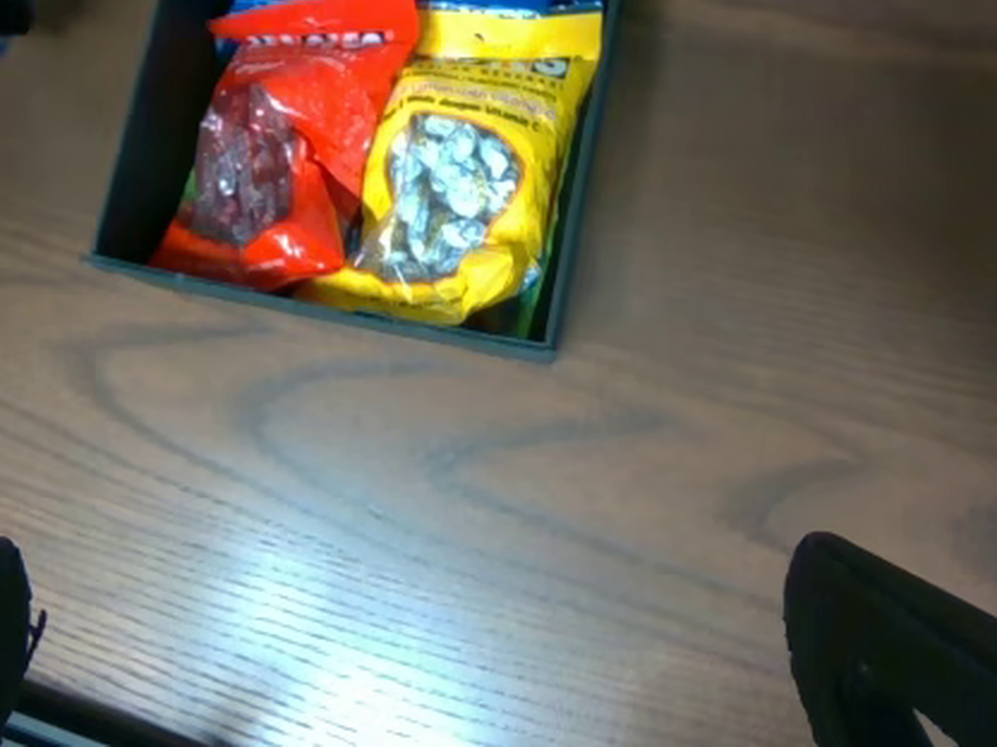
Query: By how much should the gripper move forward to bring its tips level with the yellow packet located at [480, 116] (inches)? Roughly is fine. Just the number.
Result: 10
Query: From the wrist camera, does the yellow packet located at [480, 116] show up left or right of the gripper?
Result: right
